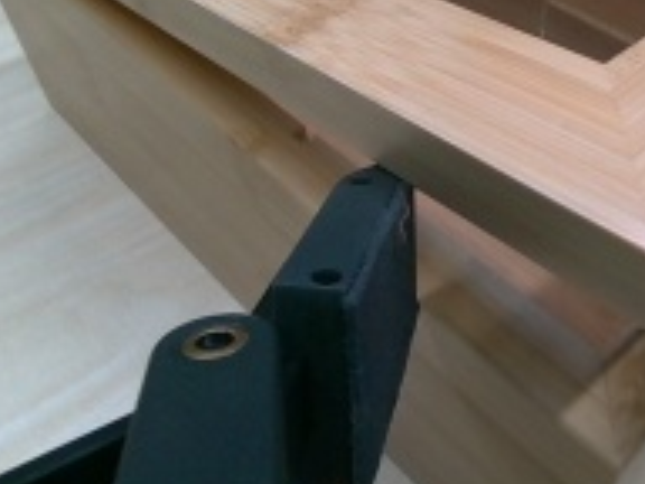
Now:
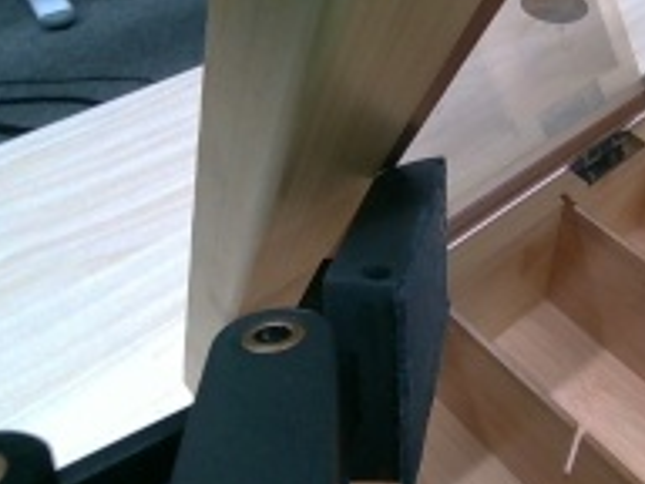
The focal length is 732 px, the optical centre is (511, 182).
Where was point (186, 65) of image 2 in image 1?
out of view
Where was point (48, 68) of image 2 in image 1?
out of view
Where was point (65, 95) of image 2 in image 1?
hidden
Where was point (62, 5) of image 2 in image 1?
out of view
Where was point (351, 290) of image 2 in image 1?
on the gripper
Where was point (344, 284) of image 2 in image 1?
on the gripper
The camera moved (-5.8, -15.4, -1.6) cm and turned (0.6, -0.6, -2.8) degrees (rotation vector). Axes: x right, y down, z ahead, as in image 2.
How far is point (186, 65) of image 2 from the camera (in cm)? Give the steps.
In image 1: out of view, so can't triangulate
Estimated depth ~ 153.1 cm
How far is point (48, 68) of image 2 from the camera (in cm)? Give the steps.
In image 1: out of view, so can't triangulate
Estimated depth ~ 148.7 cm
